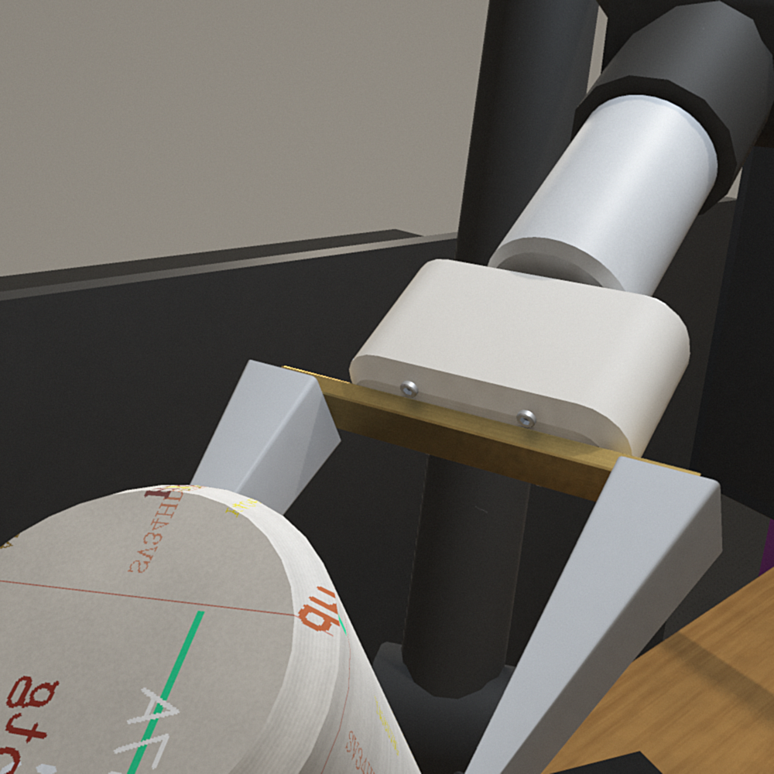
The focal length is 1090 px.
Operator: Could you figure out which of pixel (x=552, y=499) and pixel (x=580, y=768) is farther away?
Robot: Pixel (x=552, y=499) is deeper.
Operator: Tell me the distance from the camera to pixel (x=534, y=157).
Robot: Somewhere near 541 mm.
Operator: From this vantage point, how far off is pixel (x=626, y=756)?
Robot: 793 mm, roughly.
Operator: Is pixel (x=207, y=428) nearer the camera than pixel (x=772, y=105) is?
Robot: No
Operator: Give me the range from the camera to pixel (x=331, y=337).
Robot: It's 917 mm away.
